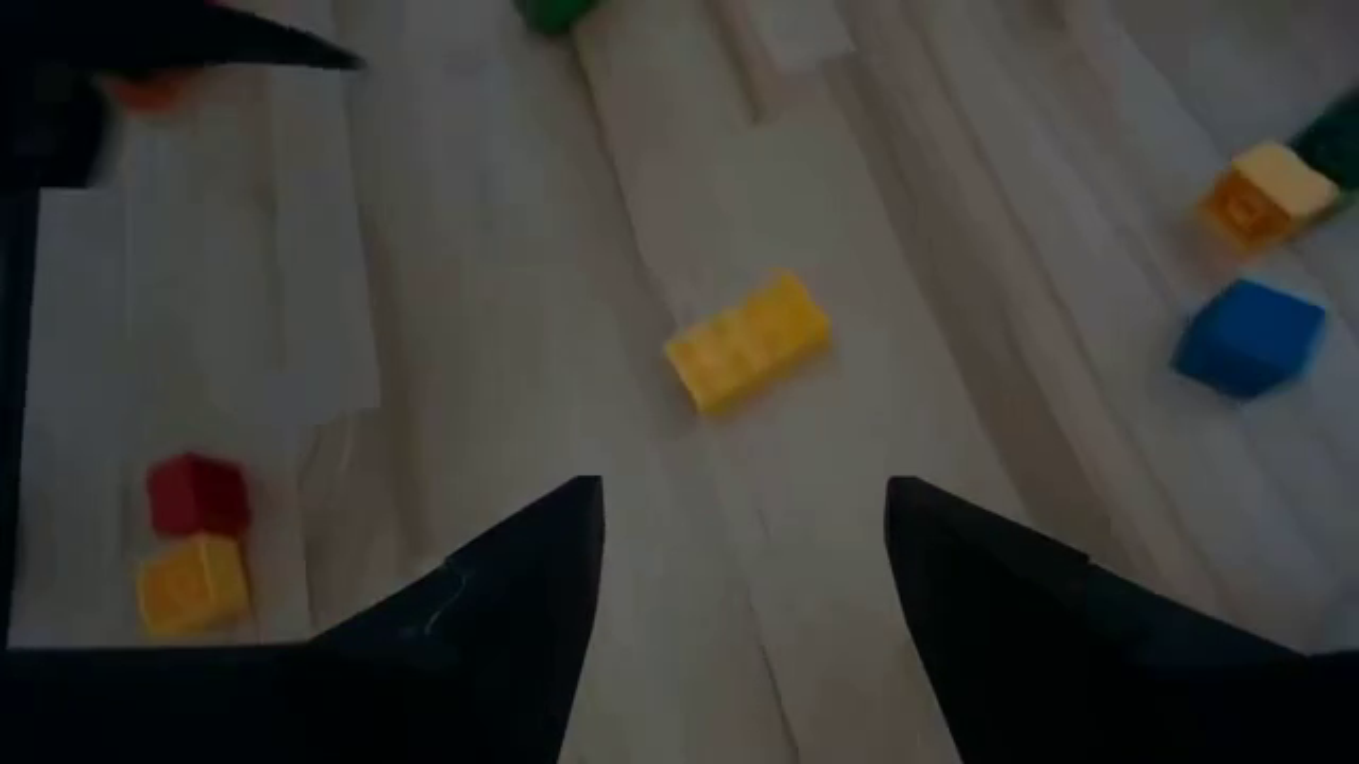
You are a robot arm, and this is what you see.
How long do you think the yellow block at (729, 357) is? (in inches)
Probably 2.4 inches.
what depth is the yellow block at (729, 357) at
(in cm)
I'd estimate 28.2 centimeters.
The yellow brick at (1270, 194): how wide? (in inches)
My estimate is 1.3 inches.
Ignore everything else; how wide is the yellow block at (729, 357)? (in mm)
Close to 34 millimeters.
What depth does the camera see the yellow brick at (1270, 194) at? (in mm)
Roughly 257 millimeters.
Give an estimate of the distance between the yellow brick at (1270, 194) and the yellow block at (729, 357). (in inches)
Around 8.4 inches, point to point.
